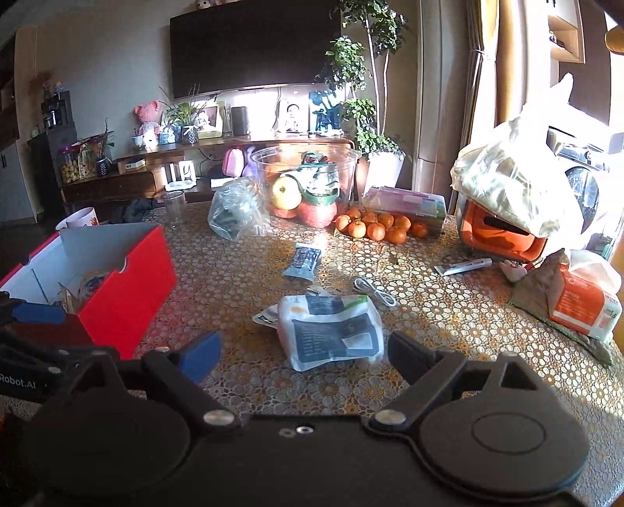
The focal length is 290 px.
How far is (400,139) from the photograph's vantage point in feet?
5.318

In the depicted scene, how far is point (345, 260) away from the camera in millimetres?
499

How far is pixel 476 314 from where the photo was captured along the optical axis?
37.4cm

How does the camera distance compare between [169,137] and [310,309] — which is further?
[169,137]

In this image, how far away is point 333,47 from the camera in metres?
1.317

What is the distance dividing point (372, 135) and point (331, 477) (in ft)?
5.756

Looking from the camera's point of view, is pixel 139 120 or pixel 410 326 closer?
pixel 410 326

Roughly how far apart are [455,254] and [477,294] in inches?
4.91

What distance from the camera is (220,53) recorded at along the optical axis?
1.491 m

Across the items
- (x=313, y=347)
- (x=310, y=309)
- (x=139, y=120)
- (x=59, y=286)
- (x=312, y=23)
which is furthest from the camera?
(x=139, y=120)

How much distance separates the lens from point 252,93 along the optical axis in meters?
1.731

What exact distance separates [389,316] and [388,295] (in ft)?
0.112

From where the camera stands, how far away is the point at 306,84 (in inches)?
63.76

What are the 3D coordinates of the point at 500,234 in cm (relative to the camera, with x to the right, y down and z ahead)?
(35.9, -6.0, 45.0)

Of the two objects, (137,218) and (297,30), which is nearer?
(137,218)

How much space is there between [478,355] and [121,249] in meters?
0.567

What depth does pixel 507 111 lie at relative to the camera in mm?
1063

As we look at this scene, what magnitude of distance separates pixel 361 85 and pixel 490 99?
0.748 m

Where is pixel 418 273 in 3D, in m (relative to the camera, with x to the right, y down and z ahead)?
(0.187, 0.012, 0.461)

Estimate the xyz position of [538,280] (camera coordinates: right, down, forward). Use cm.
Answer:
(41.4, 2.5, 39.6)

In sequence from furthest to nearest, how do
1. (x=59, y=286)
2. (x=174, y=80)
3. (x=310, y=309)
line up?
(x=174, y=80), (x=59, y=286), (x=310, y=309)

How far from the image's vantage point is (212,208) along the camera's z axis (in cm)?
55.4

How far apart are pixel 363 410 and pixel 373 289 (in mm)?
184
